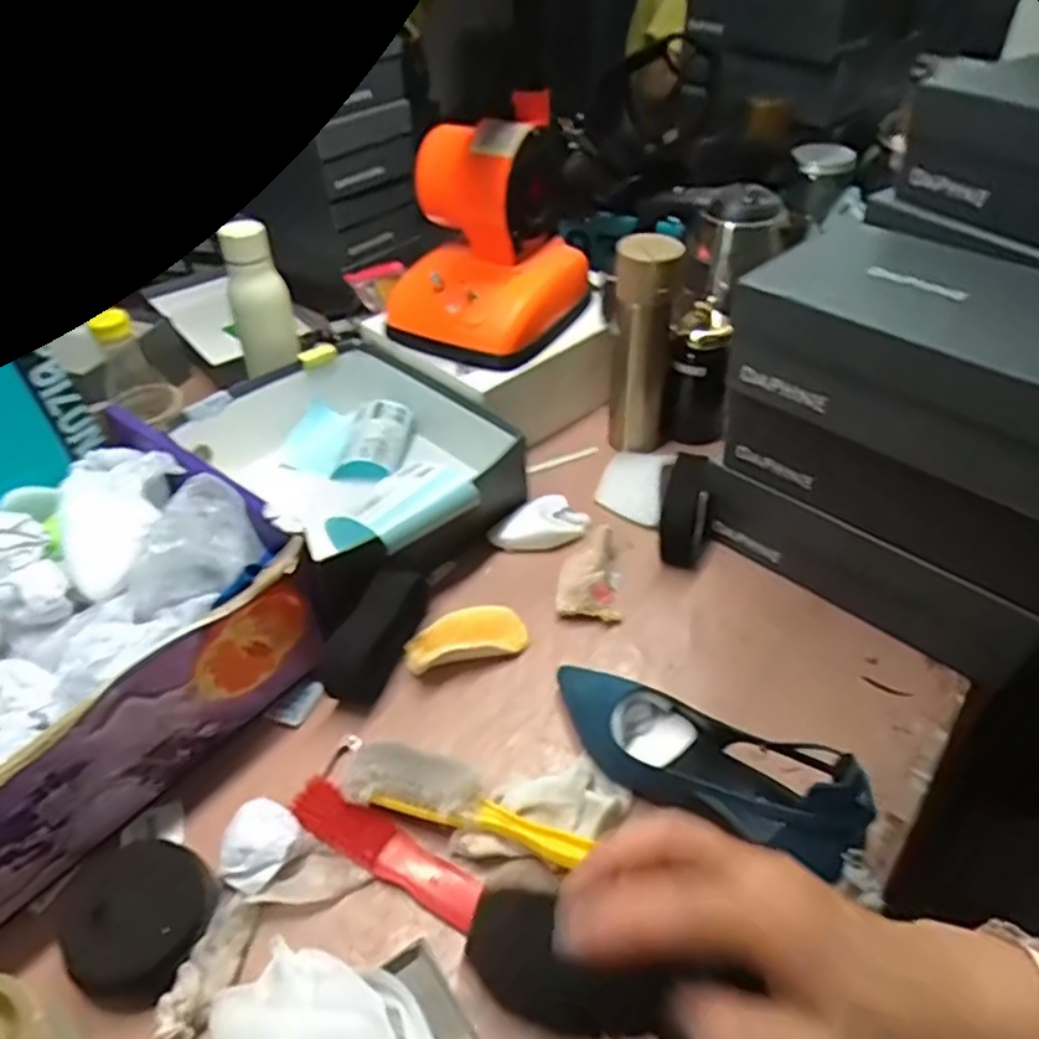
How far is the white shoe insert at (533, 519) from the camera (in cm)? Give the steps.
Edges: (496, 548), (581, 512)
Physical size ~ 9.5 cm
Apparent size = sqrt((581 - 496)**2 + (548 - 512)**2) = 92 px
Focal length ~ 750 px
Depth = focal length * physical size / apparent size = 750 * 9.5 / 92 = 77.4 cm
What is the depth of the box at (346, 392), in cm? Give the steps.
Edges: (174, 433), (525, 499)
Physical size ~ 38.1 cm
Apparent size = sqrt((525 - 174)**2 + (499 - 433)**2) = 357 px
Depth = focal length * physical size / apparent size = 750 * 38.1 / 357 = 80.0 cm
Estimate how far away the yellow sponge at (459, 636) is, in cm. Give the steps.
Edges: (404, 653), (526, 627)
Physical size ~ 10.9 cm
Apparent size = sqrt((526 - 404)**2 + (653 - 627)**2) = 125 px
Depth = focal length * physical size / apparent size = 750 * 10.9 / 125 = 65.4 cm
